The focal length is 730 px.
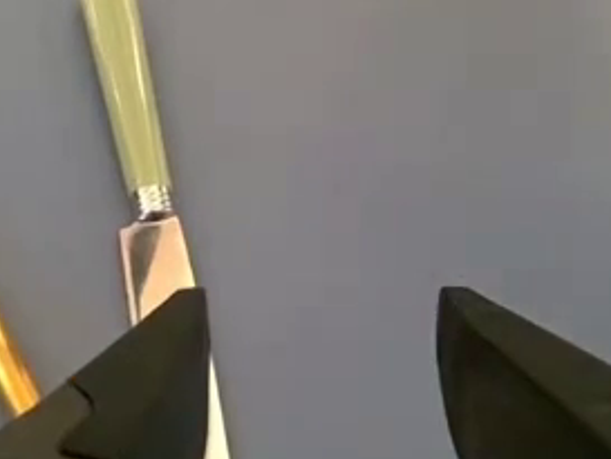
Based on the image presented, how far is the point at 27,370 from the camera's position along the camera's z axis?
0.601 ft

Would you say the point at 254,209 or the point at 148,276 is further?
the point at 254,209

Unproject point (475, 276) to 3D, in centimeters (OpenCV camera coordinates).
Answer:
(5.4, 1.5, 23.9)

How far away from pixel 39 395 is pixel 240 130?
0.362 ft

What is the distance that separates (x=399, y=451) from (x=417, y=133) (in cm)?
11.8

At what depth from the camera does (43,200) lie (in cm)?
21.3

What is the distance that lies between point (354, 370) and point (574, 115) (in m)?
0.153

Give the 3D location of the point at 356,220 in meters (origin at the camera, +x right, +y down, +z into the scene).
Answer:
(0.016, -0.003, 0.239)

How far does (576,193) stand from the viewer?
272mm

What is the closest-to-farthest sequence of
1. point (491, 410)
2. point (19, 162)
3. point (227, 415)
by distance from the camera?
point (491, 410) < point (227, 415) < point (19, 162)

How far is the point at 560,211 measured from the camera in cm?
26.5

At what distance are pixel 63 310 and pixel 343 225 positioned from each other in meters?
0.091

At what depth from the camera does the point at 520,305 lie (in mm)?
237

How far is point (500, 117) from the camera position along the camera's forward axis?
0.933 feet

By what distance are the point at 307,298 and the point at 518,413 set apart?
13.8cm

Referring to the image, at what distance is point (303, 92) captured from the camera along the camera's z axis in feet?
0.869

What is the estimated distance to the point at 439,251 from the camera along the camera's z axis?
0.241 metres

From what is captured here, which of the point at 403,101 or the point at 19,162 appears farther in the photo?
the point at 403,101

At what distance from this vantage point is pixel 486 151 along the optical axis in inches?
10.73

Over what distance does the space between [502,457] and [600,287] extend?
0.590 feet

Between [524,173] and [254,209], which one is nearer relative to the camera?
[254,209]

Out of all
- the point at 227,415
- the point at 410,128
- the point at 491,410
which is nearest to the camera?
the point at 491,410

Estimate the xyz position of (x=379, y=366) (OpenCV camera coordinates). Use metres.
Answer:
(0.021, 0.039, 0.212)
